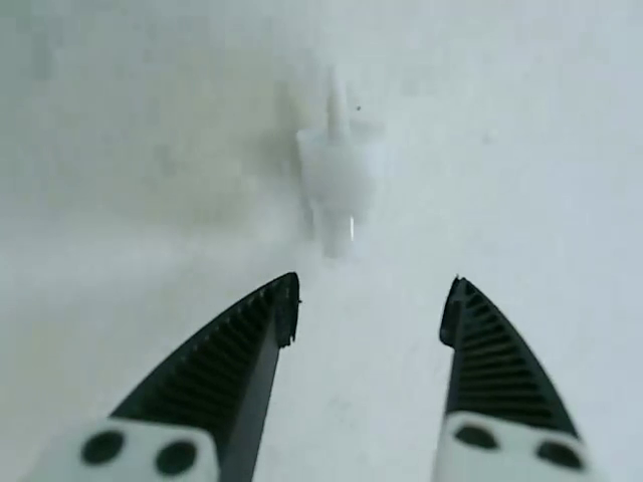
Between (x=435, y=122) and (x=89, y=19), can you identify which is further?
(x=435, y=122)

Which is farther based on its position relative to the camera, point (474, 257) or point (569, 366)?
point (569, 366)

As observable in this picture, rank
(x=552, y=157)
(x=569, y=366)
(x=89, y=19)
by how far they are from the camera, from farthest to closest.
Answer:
1. (x=569, y=366)
2. (x=552, y=157)
3. (x=89, y=19)

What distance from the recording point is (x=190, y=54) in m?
0.129

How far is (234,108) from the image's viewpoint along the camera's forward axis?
13.7cm

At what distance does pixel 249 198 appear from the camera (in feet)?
0.483

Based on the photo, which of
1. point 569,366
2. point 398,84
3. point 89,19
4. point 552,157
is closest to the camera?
point 89,19

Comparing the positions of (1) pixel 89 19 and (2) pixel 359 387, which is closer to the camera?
(1) pixel 89 19

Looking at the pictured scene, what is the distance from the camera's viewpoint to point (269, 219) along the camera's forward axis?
15.2 centimetres

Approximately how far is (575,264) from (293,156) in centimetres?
14.0

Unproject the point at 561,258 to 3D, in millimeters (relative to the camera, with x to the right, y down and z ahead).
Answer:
(101, 8, 200)

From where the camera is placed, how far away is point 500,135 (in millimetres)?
167

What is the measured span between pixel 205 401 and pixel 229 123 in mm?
84

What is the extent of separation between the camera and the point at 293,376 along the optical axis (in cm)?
17.4

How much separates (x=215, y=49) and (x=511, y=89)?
0.103 metres

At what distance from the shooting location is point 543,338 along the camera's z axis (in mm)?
213

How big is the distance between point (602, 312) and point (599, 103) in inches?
4.03

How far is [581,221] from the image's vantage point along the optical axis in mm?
197

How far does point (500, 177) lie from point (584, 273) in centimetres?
7.3

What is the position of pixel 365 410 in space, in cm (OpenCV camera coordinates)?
(1.4, 7.1, 19.0)

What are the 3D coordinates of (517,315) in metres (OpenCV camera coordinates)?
(0.083, 0.033, 0.202)

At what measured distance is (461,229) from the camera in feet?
0.578

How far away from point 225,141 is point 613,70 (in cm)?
15.2
